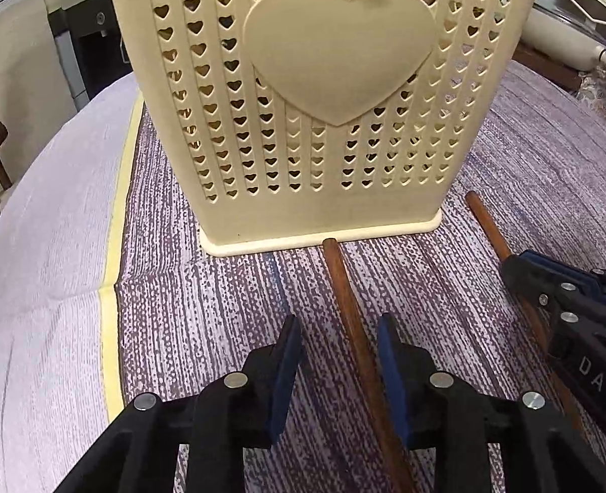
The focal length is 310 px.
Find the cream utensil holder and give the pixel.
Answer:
[333,86]

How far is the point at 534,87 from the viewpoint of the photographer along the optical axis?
305mm

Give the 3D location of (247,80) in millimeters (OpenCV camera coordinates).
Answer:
(-18, -49, 82)

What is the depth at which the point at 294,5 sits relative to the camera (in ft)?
0.207

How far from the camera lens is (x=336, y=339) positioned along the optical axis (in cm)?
12.7

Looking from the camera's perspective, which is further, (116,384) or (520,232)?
(520,232)

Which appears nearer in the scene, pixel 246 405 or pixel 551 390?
pixel 246 405

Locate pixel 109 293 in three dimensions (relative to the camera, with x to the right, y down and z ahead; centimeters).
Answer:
(-10.5, 2.5, 14.1)

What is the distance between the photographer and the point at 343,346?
125 mm

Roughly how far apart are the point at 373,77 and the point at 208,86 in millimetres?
51

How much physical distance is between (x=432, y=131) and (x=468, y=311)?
85mm

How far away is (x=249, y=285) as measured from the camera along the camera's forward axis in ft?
0.467

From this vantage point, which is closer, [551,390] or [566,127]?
[551,390]

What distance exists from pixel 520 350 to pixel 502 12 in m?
0.143

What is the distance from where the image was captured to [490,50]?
0.075 metres

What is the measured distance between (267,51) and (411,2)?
0.044 metres

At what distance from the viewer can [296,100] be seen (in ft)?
0.293

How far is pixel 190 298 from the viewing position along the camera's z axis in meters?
0.139
